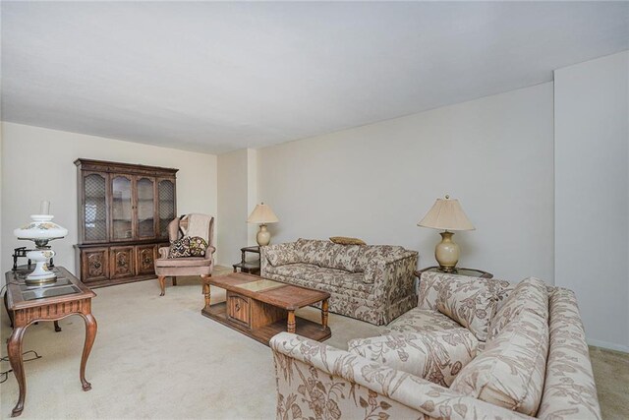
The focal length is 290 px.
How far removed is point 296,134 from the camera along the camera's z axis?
15.4 feet

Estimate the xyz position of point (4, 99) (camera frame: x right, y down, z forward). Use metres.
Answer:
(-3.36, -1.19, 3.19)

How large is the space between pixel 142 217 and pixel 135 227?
21 centimetres

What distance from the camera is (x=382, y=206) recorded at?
13.1ft

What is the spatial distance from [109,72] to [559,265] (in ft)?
14.2

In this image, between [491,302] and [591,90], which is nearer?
[491,302]

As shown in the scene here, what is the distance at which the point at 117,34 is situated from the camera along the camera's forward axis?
2037 mm

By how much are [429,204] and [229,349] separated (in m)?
2.69

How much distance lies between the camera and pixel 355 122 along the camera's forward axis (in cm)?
405

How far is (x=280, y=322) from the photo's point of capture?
302 cm

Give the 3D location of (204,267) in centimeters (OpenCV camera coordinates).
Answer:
(-161, 84, 432)

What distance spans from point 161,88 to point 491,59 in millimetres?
3009

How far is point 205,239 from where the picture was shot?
4980mm

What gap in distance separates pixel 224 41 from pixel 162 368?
2.46 meters

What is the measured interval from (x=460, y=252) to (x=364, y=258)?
111 centimetres

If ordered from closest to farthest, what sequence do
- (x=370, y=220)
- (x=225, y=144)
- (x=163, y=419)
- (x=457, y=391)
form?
(x=457, y=391) → (x=163, y=419) → (x=370, y=220) → (x=225, y=144)

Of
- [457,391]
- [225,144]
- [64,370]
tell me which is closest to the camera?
[457,391]

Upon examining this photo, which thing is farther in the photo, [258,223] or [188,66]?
[258,223]

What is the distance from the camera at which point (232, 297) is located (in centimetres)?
306

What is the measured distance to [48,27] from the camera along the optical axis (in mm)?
1951

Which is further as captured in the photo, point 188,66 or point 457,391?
point 188,66

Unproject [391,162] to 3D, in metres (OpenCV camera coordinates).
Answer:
(1.02, -0.63, 3.90)

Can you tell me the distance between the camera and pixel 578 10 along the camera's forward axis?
1.83m
